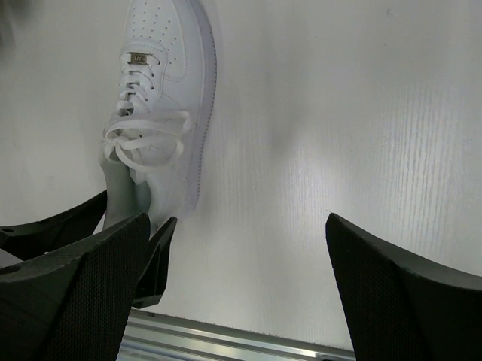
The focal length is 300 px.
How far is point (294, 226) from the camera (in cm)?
35.6
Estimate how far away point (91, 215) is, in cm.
30.9
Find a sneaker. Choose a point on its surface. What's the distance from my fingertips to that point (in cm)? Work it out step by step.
Where the fingertips would meet: pixel (236, 215), depth ~ 14.9 cm
Sneaker: pixel (154, 133), depth ~ 28.6 cm
Ahead = object depth - fingertip depth = 28.6 - 14.9 = 13.7 cm
Right of the fingertips ~ -8.2 cm
Down from the fingertips ~ -6.3 cm
Straight-line distance = sqrt(ahead**2 + right**2 + down**2) = sqrt(13.7**2 + (-8.2)**2 + (-6.3)**2) = 17.2 cm
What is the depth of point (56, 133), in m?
0.440
